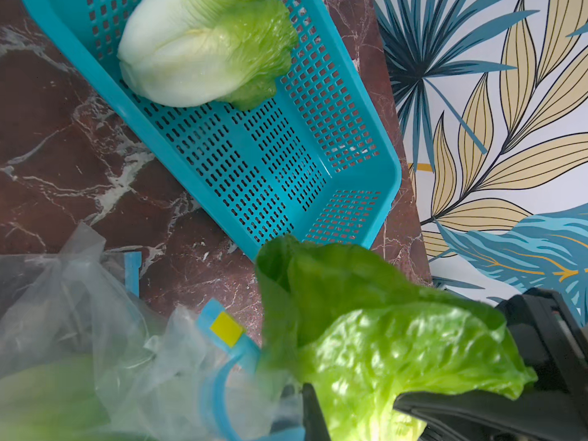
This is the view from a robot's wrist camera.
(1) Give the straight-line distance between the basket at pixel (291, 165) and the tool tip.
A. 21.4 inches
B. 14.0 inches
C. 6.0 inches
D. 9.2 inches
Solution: B. 14.0 inches
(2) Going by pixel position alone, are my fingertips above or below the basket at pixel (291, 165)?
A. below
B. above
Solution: A. below
